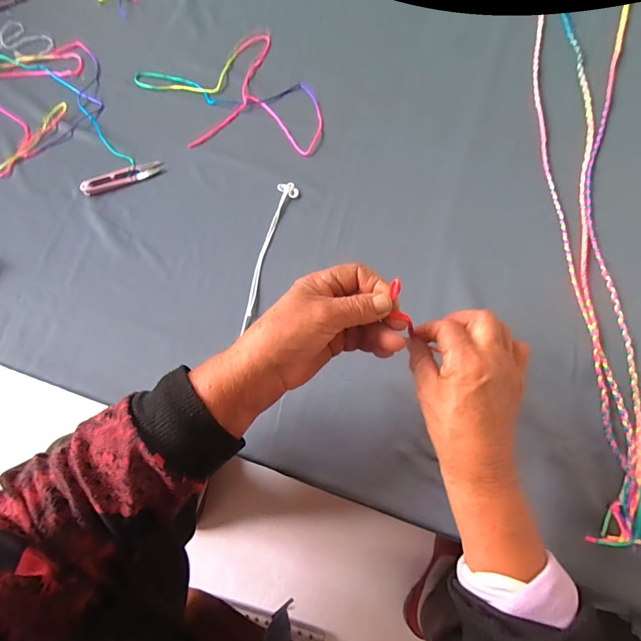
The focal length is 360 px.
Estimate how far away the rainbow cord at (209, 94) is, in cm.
48.8
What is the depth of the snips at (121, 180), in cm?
45.5
